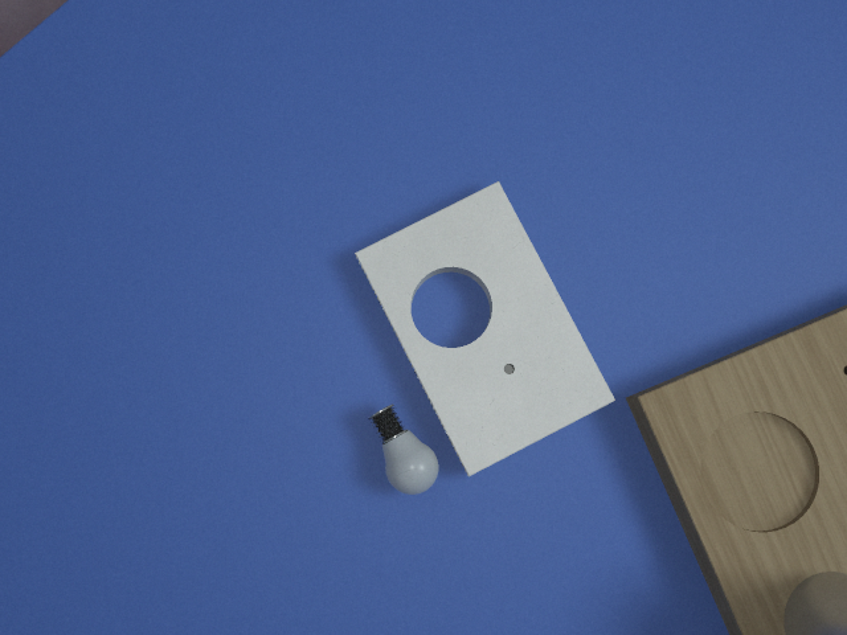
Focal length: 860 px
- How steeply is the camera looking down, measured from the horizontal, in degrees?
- about 84 degrees
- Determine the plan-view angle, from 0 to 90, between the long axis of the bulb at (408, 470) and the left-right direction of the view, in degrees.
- about 61 degrees
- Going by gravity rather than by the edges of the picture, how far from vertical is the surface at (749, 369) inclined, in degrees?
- about 90 degrees
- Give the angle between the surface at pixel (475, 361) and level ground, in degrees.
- about 0 degrees
